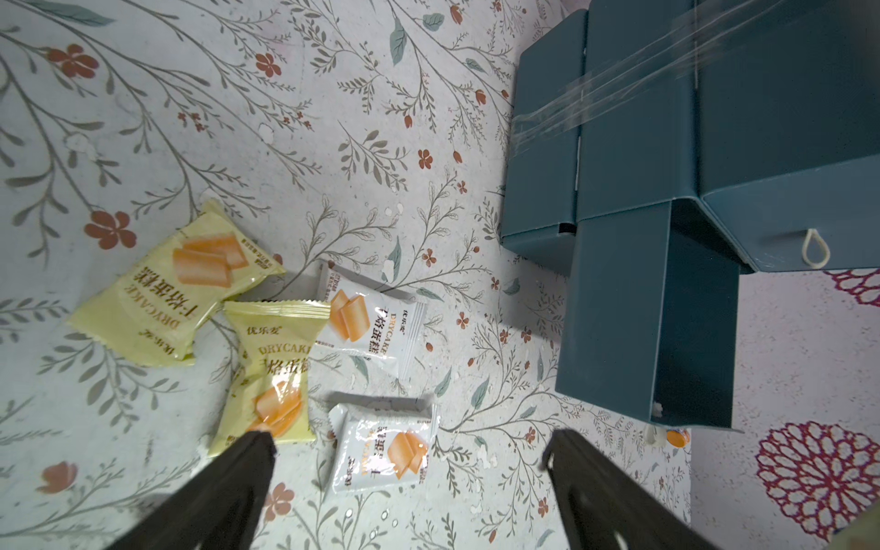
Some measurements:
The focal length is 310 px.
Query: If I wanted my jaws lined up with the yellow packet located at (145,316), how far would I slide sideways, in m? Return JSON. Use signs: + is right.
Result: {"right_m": -0.124}
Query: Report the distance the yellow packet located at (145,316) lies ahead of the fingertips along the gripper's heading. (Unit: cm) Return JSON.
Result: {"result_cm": 5.4}
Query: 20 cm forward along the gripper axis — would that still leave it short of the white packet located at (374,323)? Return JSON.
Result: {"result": false}
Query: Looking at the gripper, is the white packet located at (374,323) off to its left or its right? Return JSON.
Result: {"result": "left"}
